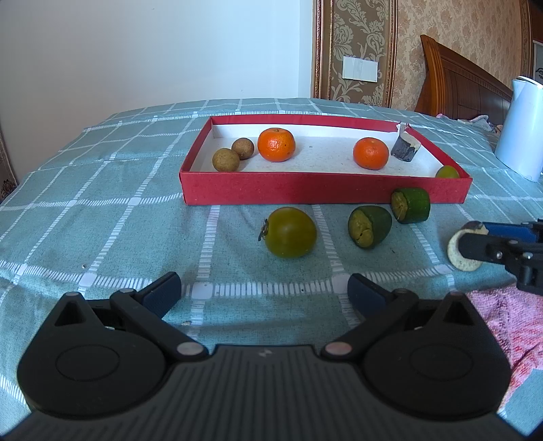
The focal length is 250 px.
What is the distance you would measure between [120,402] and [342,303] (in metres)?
0.136

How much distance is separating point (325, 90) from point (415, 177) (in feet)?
2.465

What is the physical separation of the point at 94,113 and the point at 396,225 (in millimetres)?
942

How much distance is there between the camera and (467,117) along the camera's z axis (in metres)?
1.052

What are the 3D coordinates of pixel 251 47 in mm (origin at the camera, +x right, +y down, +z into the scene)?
(-45, -586, 748)

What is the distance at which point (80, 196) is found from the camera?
243mm

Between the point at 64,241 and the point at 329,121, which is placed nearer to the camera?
the point at 64,241

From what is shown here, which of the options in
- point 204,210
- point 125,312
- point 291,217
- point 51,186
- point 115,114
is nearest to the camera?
point 125,312

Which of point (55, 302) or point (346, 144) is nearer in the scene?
point (55, 302)

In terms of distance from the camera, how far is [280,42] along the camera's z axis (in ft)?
2.508

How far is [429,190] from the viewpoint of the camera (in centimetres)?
21.9

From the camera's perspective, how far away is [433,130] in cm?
49.1

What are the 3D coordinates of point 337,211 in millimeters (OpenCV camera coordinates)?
(66, -3, 223)

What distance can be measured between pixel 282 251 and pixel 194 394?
0.125 meters

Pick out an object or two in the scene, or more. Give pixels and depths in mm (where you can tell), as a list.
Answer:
- white kettle (521,129)
- pink towel (509,326)
- red box (305,193): 220 mm
- green round fruit (290,232): 160 mm
- wooden headboard (458,75): 915 mm

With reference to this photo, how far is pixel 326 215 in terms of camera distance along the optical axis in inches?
8.59

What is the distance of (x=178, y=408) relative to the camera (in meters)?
0.038

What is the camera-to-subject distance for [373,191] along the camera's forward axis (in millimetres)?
218
